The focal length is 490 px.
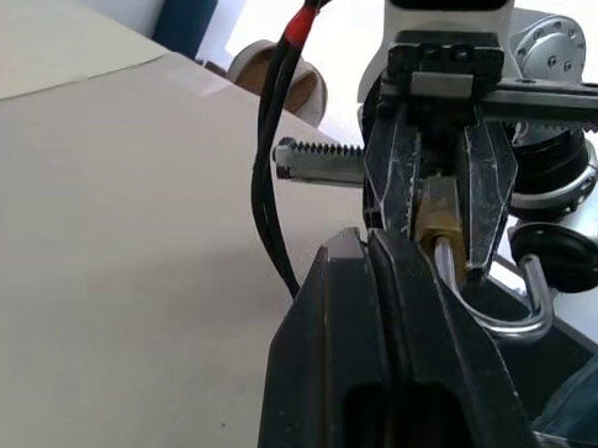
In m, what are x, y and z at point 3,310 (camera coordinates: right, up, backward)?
(-0.138, -0.041, -0.231)

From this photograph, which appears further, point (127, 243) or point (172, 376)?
point (127, 243)

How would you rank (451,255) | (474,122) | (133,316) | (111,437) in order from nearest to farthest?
(451,255) → (474,122) → (111,437) → (133,316)

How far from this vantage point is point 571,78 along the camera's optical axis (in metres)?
0.243

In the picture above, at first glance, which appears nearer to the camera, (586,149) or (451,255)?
(451,255)

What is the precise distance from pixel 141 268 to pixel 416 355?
0.260 metres

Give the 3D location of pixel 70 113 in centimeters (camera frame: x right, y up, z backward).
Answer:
(-19.3, 9.4, -42.0)

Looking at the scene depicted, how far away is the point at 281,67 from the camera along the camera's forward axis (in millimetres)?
173

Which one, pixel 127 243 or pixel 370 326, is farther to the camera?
pixel 127 243

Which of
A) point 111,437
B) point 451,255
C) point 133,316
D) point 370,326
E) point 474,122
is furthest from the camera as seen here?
point 133,316

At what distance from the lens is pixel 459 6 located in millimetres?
154

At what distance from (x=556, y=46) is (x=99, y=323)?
26.6 centimetres

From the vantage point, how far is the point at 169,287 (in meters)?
0.295

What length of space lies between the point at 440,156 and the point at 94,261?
214 mm

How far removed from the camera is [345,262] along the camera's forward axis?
3.08 inches

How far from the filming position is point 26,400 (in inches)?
7.97

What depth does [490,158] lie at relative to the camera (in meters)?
0.133

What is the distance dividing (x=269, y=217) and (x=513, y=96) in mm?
110

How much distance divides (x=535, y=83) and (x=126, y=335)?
21.8cm

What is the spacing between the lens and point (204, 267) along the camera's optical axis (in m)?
0.325

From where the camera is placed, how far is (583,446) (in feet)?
0.844

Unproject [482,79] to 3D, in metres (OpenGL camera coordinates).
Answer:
(0.055, 0.044, -0.142)

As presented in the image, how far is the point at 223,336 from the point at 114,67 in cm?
39.4
